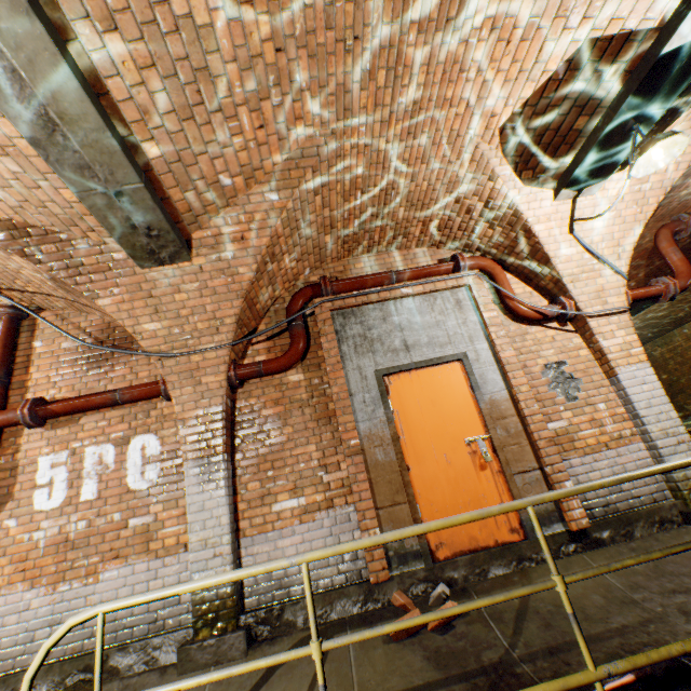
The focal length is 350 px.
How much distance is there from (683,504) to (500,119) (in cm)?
466

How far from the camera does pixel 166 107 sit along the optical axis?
105 inches

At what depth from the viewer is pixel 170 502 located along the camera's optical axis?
3.90m

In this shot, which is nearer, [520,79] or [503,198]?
[520,79]

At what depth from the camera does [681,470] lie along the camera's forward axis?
3926 mm

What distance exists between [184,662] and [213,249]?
13.2ft

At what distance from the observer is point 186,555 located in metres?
3.70

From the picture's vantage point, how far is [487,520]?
12.5 ft

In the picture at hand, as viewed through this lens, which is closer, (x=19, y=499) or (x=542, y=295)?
(x=19, y=499)

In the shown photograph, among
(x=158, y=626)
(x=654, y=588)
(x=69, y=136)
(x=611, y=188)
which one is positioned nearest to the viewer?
(x=69, y=136)

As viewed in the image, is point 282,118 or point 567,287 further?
point 567,287

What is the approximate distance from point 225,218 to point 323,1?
6.67 ft

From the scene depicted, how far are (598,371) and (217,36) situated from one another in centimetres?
540

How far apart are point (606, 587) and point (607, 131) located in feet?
14.5

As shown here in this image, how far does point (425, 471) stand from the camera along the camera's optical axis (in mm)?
4008

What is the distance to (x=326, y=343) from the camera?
14.8 ft

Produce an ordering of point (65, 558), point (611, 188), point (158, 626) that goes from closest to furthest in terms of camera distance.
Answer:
point (158, 626)
point (65, 558)
point (611, 188)

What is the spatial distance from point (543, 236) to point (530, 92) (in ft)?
5.76

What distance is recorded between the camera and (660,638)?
2510mm

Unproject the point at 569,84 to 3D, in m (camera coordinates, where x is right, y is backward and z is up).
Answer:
(2.10, -3.23, 2.44)

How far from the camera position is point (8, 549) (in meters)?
3.71

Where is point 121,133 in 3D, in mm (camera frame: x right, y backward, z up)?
(-1740, -2684, 1648)

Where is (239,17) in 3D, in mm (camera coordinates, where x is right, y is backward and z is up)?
(-738, -2396, 2273)
